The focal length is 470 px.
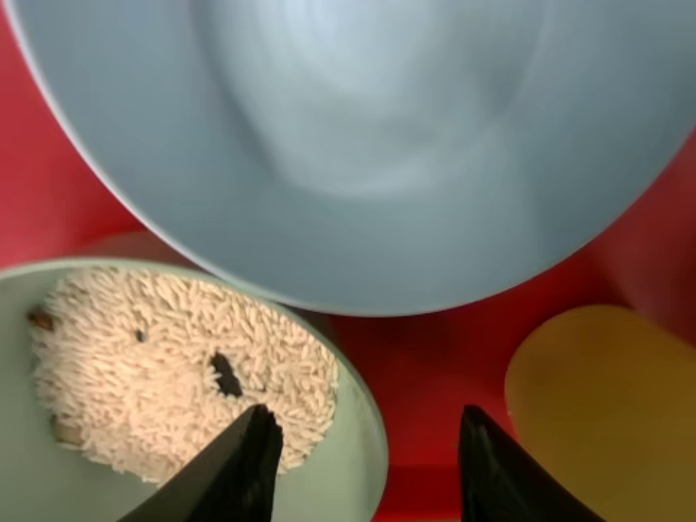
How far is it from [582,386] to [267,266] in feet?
0.306

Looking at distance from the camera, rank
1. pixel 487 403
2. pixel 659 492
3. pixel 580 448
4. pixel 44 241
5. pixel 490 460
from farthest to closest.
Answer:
pixel 487 403 → pixel 44 241 → pixel 580 448 → pixel 659 492 → pixel 490 460

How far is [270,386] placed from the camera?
15.3 centimetres

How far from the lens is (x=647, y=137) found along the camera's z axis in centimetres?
10.0

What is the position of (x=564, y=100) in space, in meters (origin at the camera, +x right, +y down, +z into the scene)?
(0.056, -0.042, 0.119)

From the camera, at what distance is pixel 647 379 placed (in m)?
0.117

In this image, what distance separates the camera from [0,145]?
0.128 metres

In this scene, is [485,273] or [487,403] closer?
[485,273]

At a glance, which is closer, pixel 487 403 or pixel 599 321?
pixel 599 321

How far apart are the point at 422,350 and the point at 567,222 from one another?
76mm

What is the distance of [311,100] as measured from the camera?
12.3 centimetres

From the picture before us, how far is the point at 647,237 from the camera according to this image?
0.488 feet

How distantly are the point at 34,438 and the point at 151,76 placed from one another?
12.1cm

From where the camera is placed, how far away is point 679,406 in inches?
4.19

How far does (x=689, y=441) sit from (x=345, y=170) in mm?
105

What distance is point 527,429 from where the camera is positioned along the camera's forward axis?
5.58 inches

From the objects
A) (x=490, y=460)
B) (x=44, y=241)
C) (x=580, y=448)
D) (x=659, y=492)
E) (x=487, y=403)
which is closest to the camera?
(x=490, y=460)

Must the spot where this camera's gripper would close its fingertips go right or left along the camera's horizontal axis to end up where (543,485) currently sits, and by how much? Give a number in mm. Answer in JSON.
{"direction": "right", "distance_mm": 23}

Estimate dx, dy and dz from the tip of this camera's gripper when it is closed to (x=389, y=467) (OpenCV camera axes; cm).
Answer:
(1.3, 4.9, 9.2)

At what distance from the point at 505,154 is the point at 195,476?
0.347 ft

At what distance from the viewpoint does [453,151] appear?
0.130 metres

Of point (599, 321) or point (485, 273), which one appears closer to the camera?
point (485, 273)

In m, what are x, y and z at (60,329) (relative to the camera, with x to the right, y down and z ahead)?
(-0.087, 0.021, 0.145)

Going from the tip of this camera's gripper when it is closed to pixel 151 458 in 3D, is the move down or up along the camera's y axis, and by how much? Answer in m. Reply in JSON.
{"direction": "down", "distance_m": 0.034}

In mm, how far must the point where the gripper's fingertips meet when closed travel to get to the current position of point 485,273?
42

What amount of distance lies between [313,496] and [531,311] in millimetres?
96

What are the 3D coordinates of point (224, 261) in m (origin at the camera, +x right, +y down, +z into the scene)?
(-0.025, 0.000, 0.096)
